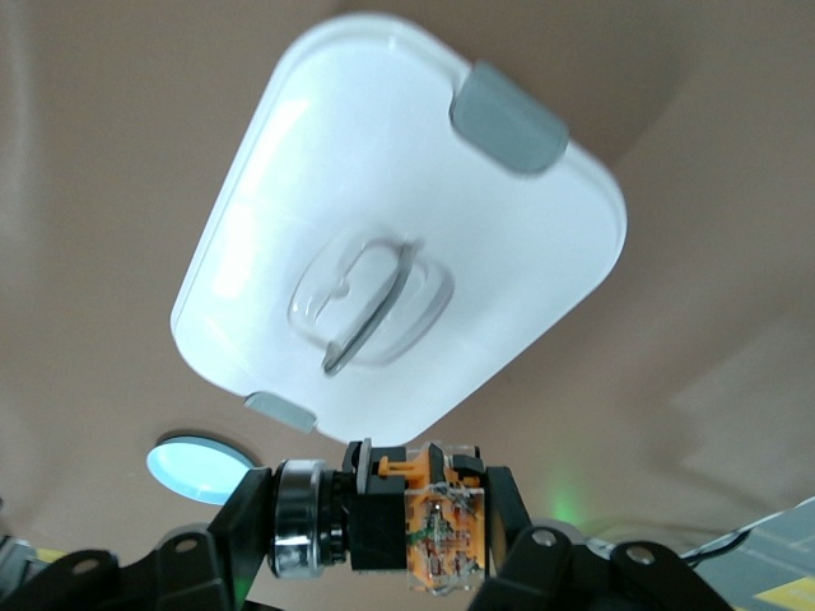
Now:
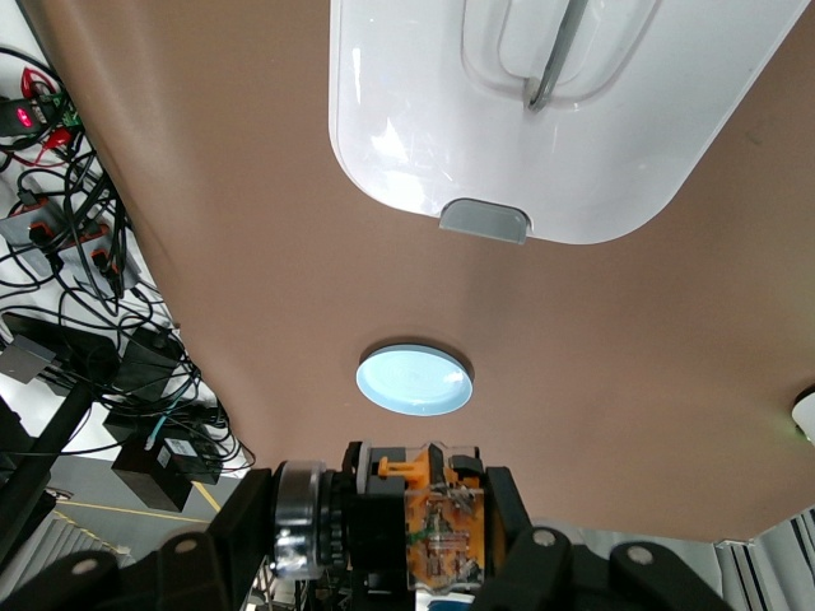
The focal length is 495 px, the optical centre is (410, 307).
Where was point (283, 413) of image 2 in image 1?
[53, 467]
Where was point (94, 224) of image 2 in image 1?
out of view
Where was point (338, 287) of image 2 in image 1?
[153, 377]
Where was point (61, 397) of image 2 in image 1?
out of view
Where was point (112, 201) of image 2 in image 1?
out of view
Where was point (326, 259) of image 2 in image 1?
[149, 353]
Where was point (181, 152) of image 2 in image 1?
[28, 226]
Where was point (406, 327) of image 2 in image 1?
[210, 427]
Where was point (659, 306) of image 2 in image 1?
hidden
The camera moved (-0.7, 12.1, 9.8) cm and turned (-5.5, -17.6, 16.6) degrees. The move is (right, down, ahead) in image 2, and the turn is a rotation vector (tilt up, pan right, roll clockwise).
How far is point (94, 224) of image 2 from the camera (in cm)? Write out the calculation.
In image 1: out of view, so can't triangulate
Depth by eye ≈ 61.9 cm
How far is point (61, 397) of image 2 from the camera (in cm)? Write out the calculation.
In image 1: out of view, so can't triangulate
Depth by eye ≈ 95.6 cm
